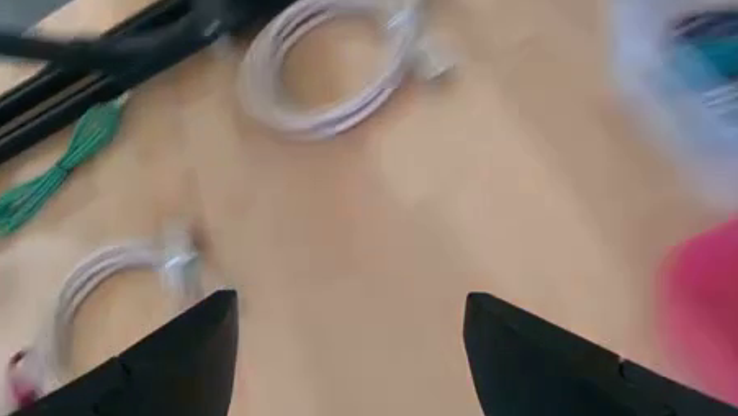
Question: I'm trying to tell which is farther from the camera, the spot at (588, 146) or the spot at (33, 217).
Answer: The spot at (33, 217).

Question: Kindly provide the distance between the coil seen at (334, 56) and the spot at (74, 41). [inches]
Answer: Roughly 9 inches.

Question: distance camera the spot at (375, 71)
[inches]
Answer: Roughly 17 inches.

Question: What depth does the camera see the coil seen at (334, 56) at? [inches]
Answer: Roughly 17 inches.

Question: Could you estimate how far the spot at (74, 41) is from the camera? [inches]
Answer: Roughly 18 inches.

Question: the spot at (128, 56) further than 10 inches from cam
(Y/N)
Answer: Y.

